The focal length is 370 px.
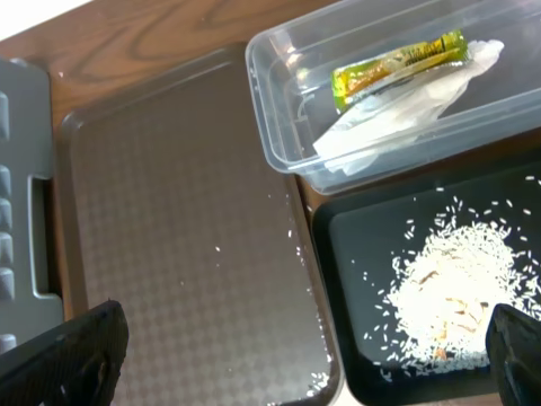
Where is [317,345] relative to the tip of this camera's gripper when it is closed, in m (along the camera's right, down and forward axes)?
(0.039, 0.107, 0.265)

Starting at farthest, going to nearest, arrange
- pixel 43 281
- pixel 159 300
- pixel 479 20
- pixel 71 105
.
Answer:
pixel 71 105
pixel 43 281
pixel 159 300
pixel 479 20

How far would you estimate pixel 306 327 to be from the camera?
1.201 ft

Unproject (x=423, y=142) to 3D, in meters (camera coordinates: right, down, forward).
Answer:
(0.126, -0.050, 0.291)

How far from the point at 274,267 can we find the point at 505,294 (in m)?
0.22

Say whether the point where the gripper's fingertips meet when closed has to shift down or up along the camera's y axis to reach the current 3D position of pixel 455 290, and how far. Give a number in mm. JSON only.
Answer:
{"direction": "down", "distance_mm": 47}

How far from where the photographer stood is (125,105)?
0.48 m

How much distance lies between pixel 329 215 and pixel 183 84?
24.7 cm

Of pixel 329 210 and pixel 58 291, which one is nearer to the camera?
pixel 329 210

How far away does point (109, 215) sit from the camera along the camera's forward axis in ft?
1.52

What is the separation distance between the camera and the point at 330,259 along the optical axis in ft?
1.21

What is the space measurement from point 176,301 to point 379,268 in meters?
0.23

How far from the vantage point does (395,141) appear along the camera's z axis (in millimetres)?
266

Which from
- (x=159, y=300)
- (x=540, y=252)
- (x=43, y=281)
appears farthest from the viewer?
(x=43, y=281)

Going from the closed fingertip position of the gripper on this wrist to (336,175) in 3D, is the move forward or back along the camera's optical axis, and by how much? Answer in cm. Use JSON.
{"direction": "forward", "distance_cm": 25.1}

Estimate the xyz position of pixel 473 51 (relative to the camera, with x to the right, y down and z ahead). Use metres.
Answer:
(0.194, -0.145, 0.330)

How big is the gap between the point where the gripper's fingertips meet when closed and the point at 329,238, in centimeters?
28.3

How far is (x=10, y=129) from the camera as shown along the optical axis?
1.515 feet

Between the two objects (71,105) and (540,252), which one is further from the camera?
(71,105)

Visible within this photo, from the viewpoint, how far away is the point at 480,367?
309 mm

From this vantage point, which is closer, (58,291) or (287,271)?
(287,271)

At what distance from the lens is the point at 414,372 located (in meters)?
0.33

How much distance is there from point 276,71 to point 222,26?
14.1 centimetres

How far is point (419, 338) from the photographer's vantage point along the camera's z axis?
329 millimetres

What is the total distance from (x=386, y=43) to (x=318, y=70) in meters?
0.08

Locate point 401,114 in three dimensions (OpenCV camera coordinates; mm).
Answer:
(127, -85, 341)

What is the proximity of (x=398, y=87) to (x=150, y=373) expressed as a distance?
0.40 m
